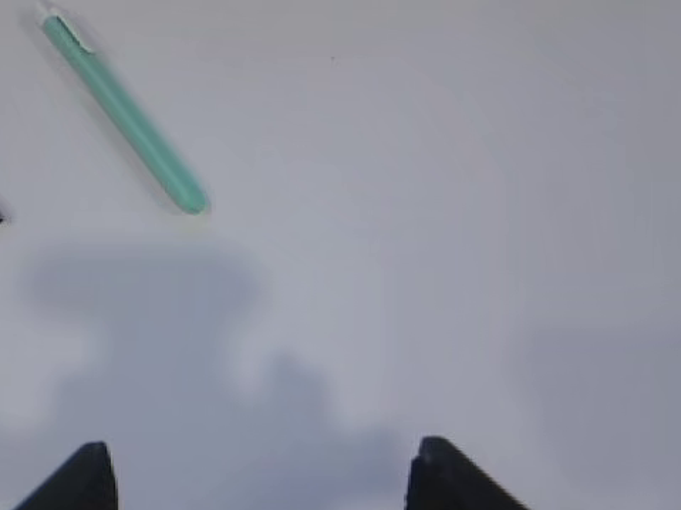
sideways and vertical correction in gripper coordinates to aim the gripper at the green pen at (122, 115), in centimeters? Left by 5.5 centimetres; up by 2.5 centimetres.
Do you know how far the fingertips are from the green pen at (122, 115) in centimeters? 22.7 centimetres.
